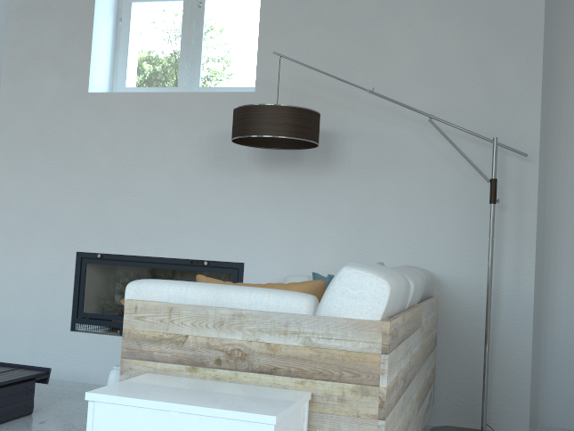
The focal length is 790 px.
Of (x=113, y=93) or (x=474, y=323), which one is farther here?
(x=113, y=93)

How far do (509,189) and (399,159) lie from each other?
2.00 feet

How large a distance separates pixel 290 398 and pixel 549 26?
3.41m

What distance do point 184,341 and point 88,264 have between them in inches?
109

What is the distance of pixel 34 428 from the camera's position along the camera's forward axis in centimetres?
358

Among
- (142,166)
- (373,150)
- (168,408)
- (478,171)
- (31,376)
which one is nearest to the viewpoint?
(168,408)

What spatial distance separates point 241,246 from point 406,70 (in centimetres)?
138

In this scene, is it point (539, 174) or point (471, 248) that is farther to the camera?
point (539, 174)

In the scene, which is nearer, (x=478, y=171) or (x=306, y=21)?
(x=478, y=171)

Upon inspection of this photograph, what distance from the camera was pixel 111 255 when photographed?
192 inches

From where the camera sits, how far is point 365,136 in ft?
14.9

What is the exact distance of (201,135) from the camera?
4775 mm

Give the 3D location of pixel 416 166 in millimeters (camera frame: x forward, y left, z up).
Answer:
(4449, -722, 276)

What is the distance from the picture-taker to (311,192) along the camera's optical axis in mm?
4586

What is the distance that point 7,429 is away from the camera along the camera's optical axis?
3.53m

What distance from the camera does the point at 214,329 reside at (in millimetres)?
2307

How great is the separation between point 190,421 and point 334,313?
0.55 m

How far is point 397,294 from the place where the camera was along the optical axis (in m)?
2.44

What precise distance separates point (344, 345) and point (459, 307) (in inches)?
89.5

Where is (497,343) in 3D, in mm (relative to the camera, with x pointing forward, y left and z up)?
(4286, -1113, -678)

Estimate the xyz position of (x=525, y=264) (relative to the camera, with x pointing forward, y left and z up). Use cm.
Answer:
(428, -126, -26)

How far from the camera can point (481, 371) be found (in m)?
4.30

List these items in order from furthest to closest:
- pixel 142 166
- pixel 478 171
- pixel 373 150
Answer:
pixel 142 166
pixel 373 150
pixel 478 171
